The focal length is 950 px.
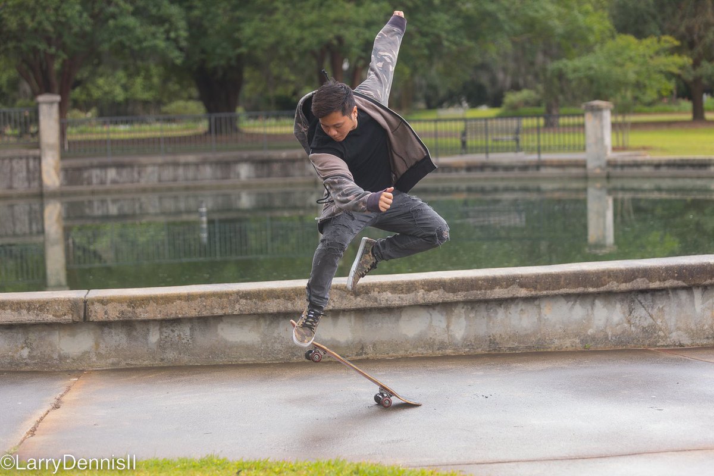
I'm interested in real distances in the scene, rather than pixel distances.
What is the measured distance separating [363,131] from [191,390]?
1.98 meters

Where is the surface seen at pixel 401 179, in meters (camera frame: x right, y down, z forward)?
(0.27, -0.36, 5.91)

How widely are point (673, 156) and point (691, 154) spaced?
3.61 ft

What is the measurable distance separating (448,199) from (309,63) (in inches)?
842

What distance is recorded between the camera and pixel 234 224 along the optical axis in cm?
1870

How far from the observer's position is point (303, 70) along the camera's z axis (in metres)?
43.6

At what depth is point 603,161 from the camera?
25.8 m

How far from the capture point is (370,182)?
581cm

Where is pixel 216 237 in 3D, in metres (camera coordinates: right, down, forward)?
(-2.47, -0.02, 16.80)

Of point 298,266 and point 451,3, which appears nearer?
point 298,266

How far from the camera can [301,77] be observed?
154 feet

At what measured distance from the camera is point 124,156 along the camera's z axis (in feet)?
96.0

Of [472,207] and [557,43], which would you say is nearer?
[472,207]

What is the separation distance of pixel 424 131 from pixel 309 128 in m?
33.5

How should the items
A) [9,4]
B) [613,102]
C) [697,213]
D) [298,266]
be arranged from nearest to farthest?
1. [298,266]
2. [697,213]
3. [9,4]
4. [613,102]

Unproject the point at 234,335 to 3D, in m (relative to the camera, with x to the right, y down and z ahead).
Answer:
(-0.88, 0.70, 6.86)

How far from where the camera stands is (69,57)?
1366 inches

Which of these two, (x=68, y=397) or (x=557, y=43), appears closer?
(x=68, y=397)

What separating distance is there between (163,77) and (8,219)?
2661cm

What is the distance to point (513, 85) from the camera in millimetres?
74688

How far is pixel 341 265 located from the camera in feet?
42.8

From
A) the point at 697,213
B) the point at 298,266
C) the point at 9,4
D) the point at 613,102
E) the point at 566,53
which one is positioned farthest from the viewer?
the point at 566,53

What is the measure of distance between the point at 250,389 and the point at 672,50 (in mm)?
45402
